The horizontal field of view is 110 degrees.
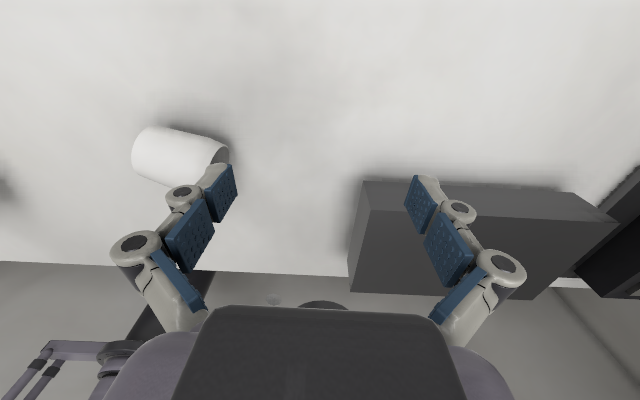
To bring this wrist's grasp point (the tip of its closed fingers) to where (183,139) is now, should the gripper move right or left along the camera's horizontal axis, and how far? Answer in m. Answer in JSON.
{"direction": "left", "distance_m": 0.144}

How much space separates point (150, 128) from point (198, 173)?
72 millimetres

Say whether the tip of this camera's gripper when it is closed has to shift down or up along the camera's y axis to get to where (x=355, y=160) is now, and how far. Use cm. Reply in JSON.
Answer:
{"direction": "up", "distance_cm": 4.1}

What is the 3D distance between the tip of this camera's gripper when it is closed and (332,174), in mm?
168

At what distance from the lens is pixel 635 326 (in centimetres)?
76.8

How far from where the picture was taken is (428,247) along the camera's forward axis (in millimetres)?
112

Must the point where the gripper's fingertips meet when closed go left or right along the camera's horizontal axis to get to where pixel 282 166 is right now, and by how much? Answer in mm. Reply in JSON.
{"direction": "left", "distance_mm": 51}

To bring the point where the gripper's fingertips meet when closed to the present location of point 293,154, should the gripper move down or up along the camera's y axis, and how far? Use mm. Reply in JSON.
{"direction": "up", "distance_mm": 48}

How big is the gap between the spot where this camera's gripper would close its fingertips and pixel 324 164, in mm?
161

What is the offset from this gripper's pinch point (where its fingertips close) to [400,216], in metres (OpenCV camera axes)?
(0.088, 0.028, 0.110)

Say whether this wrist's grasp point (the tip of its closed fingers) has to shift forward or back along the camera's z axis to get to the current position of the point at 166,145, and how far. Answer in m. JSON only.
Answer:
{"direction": "forward", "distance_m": 0.089}

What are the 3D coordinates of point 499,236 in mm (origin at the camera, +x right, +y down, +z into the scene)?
(211, 43, 266)

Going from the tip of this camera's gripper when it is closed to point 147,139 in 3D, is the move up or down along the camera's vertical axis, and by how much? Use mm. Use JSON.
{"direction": "up", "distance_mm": 51}

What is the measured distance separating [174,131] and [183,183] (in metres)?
0.059

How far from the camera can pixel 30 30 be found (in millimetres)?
215

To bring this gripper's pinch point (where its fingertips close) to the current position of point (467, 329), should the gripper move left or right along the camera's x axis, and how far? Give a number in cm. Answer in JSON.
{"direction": "right", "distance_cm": 4.4}

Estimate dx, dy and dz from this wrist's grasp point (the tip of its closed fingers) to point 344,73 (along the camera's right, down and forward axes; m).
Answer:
(0.024, -0.121, 0.094)

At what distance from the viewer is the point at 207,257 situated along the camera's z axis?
412 millimetres

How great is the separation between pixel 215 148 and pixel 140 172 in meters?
0.082

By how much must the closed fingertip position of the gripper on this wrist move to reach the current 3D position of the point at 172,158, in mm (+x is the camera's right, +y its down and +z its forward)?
(-149, -32, 87)
